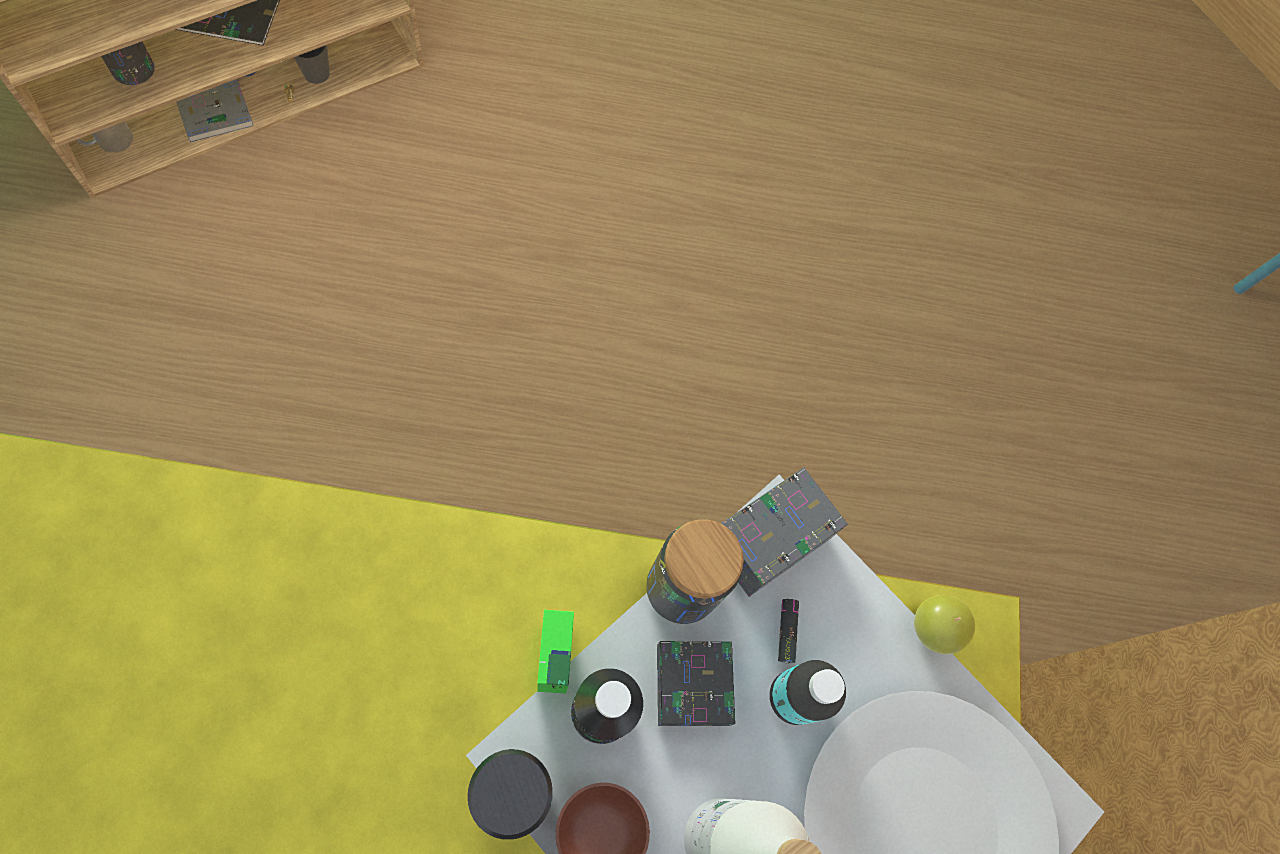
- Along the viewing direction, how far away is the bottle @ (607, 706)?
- 0.804 meters
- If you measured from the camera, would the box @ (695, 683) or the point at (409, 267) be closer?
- the box @ (695, 683)
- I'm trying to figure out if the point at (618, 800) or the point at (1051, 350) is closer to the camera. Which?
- the point at (618, 800)
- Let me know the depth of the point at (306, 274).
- 2.115 meters
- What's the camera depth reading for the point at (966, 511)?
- 2.075 meters
